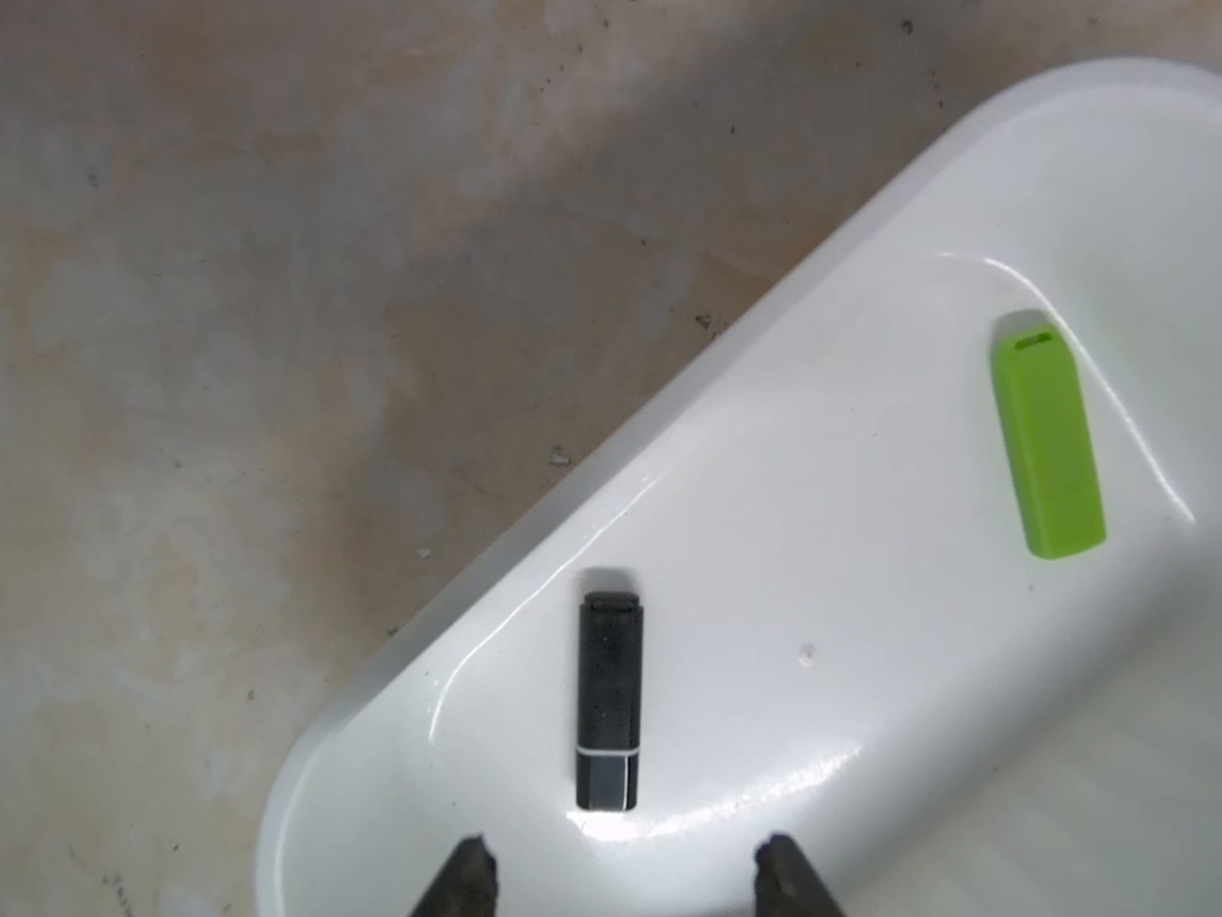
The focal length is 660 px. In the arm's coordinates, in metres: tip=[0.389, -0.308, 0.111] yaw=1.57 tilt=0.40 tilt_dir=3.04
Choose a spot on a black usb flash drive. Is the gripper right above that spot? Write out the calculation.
Black usb flash drive: at (609, 704)
Going straight down, the gripper lands at: (638, 667)
Error right in the image ~ -0.008 m
Error up in the image ~ -0.010 m
Image right, in the arm's axes = (cos(yaw), sin(yaw)) = (cos(1.57), sin(1.57)) = (0.001, 1.000)
Image up, in the arm's axes = (-sin(yaw), cos(yaw)) = (-1.000, 0.001)
Move = error right * image right + error up * image up = -0.008 * (0.001, 1.000) + (-0.010) * (-1.000, 0.001) = (0.010, -0.008) m
Goal = tip + move = (0.389, -0.308) + (0.010, -0.008) = (0.399, -0.316) m
Distance to move = sqrt(0.010**2 + (-0.008)**2) = 0.013 m
Lined up (within 0.02 m)? 0.013 < 0.02, so yes
